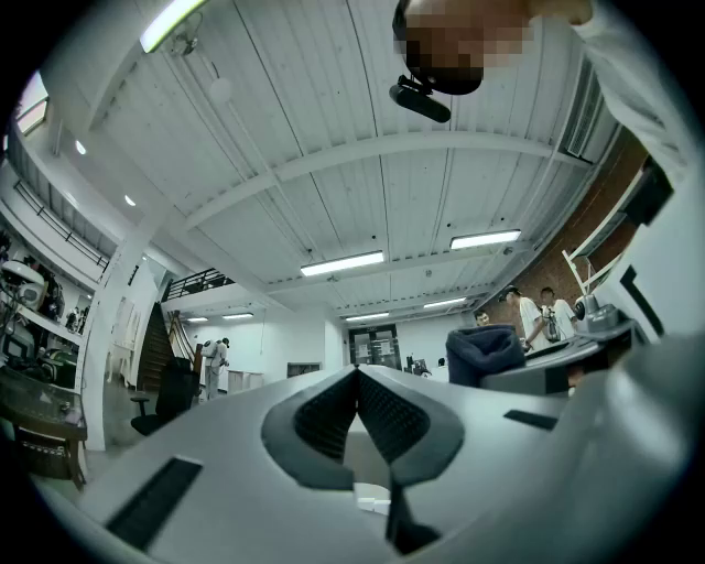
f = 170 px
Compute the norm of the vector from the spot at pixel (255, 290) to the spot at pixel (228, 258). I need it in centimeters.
89.1 centimeters
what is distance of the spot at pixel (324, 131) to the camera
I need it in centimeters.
118.1 centimeters
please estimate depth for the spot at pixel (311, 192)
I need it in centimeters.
174.0 centimeters
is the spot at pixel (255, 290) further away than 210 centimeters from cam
yes
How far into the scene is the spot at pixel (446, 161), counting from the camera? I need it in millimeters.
1427 millimeters
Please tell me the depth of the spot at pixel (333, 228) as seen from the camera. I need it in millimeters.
2248 millimeters
